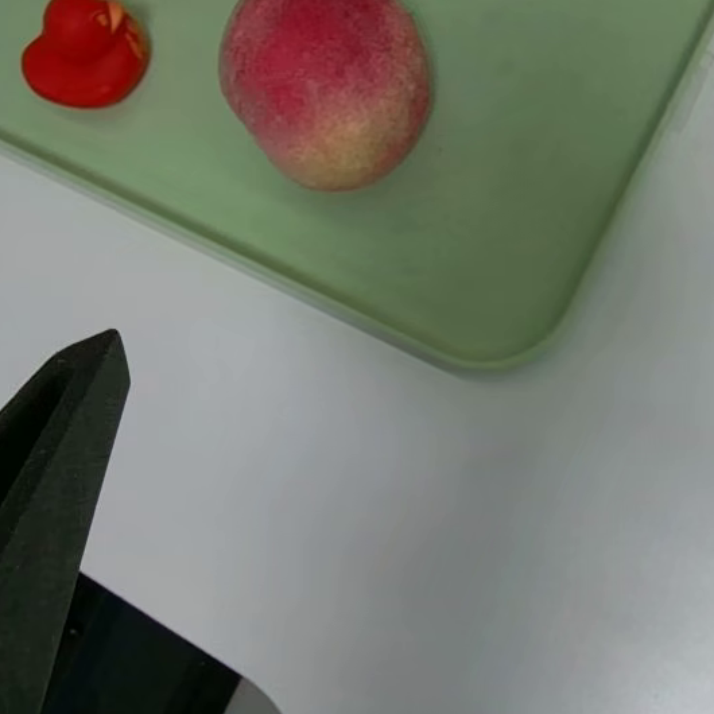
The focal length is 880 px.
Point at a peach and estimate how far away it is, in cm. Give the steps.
Position in the image: (323, 58)
Opposite edges: (249, 131), (408, 14)
Size in the image = sqrt((408 - 249)^2 + (131 - 14)^2) = 197 px
Actual size: about 6.7 cm
Depth = focal length * actual size / size in the image = 880 * 6.7 / 197 = 29.9 cm
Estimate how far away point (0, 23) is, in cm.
39.0
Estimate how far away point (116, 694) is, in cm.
47.5
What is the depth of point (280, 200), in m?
0.348
